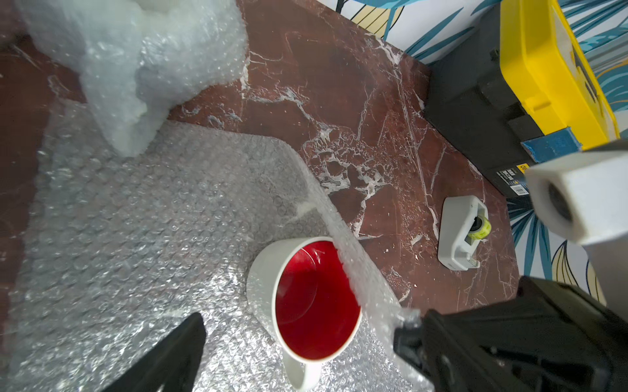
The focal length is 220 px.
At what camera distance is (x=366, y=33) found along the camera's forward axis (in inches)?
15.27

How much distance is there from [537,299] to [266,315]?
16.8cm

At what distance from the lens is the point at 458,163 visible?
46.3 cm

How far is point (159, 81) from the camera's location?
0.143 metres

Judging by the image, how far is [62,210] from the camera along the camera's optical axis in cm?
16.7

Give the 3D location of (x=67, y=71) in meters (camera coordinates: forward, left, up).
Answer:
(0.182, 0.204, 0.096)

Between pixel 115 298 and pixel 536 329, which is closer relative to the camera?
pixel 536 329

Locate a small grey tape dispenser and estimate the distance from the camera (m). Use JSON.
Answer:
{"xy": [462, 235], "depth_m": 0.362}

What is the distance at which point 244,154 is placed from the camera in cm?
24.4

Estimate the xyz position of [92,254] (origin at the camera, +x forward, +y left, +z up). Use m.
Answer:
(0.170, 0.171, -0.044)

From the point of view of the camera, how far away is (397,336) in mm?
128

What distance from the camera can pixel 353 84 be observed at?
1.141ft

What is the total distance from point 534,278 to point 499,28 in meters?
0.374

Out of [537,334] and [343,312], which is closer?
[537,334]

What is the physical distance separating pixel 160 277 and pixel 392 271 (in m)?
0.283

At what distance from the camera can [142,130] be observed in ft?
0.521

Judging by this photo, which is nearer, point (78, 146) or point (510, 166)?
point (78, 146)

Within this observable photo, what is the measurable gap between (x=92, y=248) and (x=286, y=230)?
16.4cm
